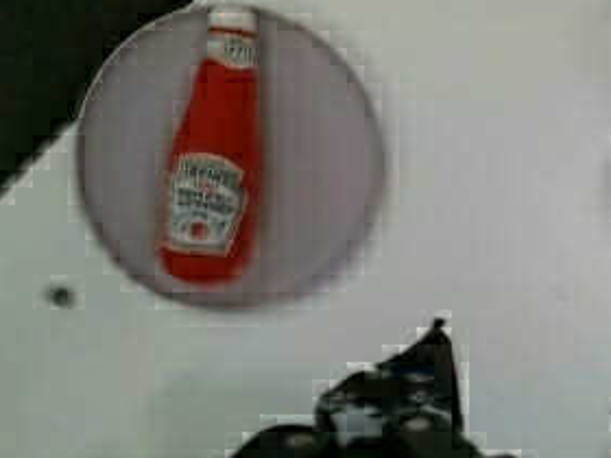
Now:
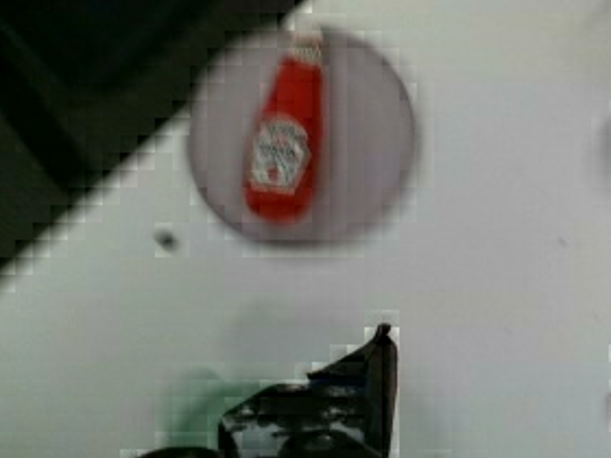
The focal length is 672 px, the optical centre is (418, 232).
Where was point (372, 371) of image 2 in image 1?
on the gripper
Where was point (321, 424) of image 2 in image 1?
on the gripper
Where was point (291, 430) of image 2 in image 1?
on the gripper
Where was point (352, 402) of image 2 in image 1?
on the gripper
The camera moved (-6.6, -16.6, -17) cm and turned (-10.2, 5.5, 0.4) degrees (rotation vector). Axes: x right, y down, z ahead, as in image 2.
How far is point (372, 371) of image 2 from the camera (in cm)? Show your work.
Same point in image 1: it moves with the camera, so can't triangulate
Depth by eye ~ 13.7 cm
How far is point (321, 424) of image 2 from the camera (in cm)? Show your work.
Same point in image 1: it moves with the camera, so can't triangulate
Depth by eye ~ 11.3 cm
